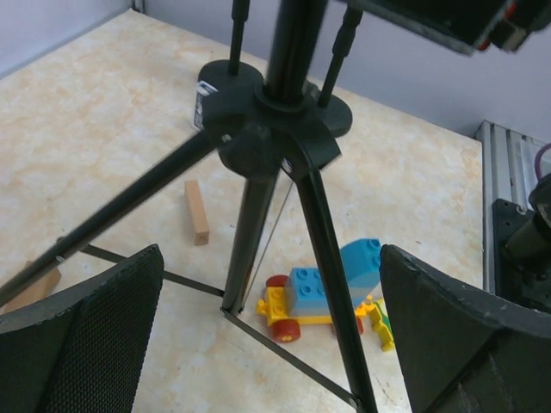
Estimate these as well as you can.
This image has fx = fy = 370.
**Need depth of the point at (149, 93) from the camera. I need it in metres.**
0.563 m.

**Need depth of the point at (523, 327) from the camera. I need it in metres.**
0.071 m.

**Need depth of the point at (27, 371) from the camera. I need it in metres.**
0.065 m.

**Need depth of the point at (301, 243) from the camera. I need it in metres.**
0.439 m.

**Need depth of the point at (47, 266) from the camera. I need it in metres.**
0.240 m.

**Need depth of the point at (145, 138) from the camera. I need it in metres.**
0.500 m.

